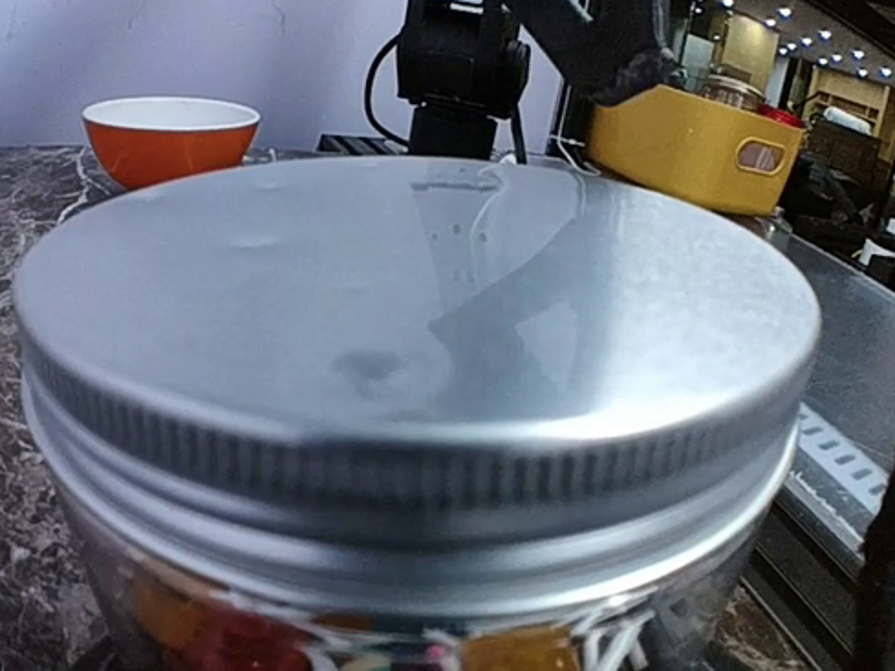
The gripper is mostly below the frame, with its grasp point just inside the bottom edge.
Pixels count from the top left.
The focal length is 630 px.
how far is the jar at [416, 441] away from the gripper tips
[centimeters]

about 7.3 cm

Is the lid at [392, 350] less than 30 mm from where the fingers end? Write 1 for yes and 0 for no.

0

